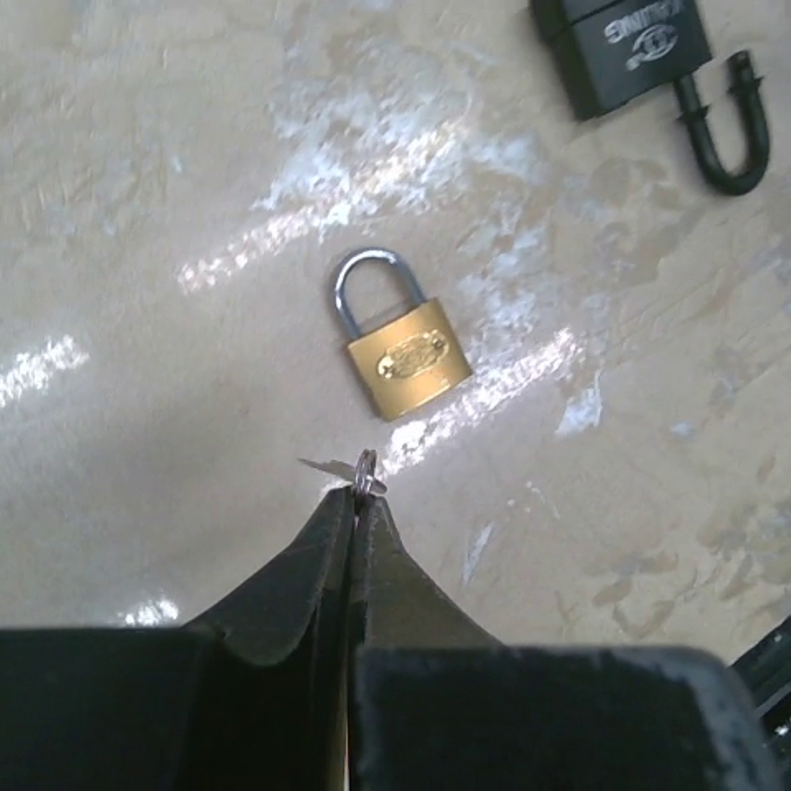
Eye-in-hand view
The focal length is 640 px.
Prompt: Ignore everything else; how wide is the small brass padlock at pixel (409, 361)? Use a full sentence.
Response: The small brass padlock at pixel (409, 361) is roughly 1.4 in across.

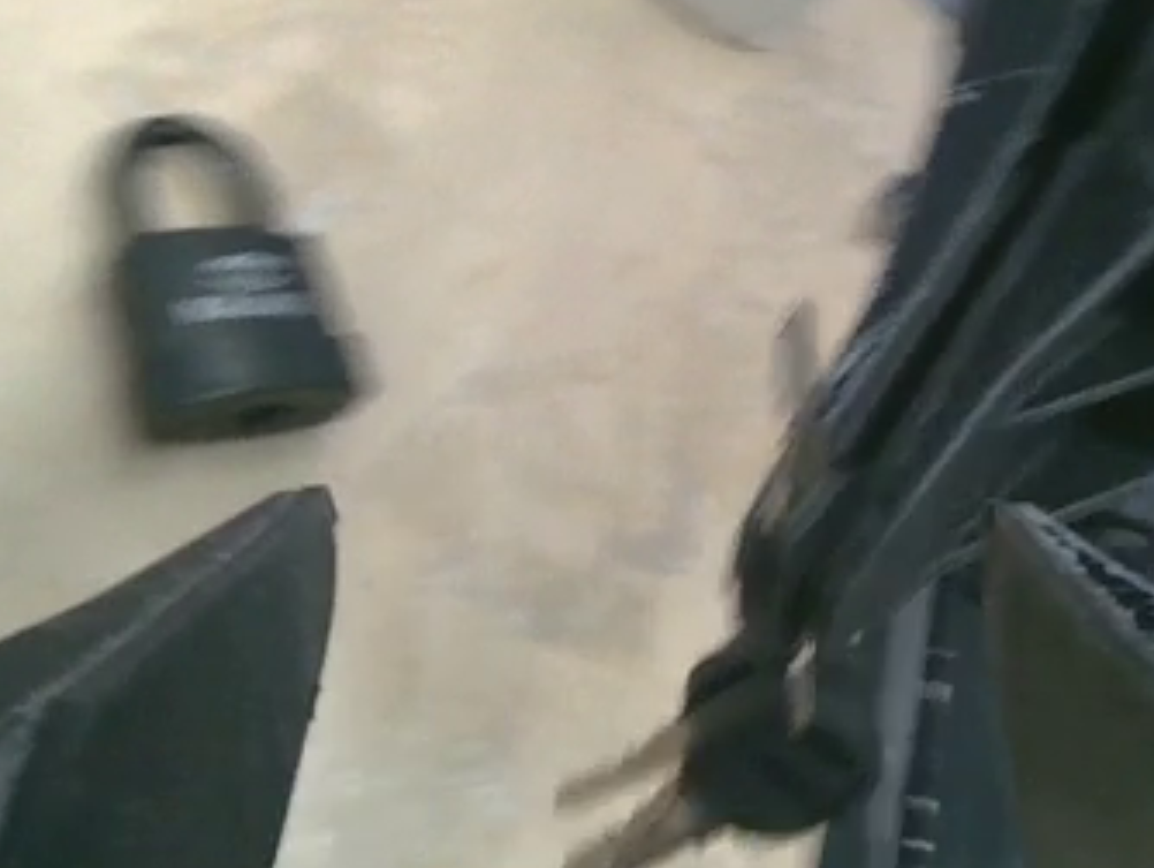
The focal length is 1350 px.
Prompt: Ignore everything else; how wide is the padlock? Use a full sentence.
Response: The padlock is roughly 1.8 in across.

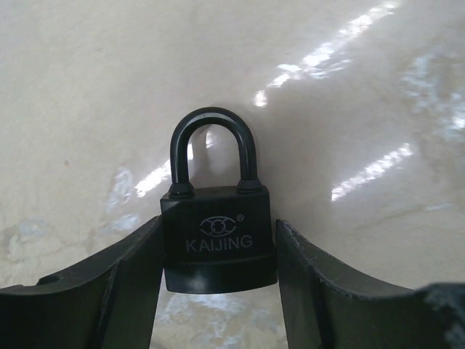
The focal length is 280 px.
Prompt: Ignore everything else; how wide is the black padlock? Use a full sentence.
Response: The black padlock is roughly 2.0 in across.

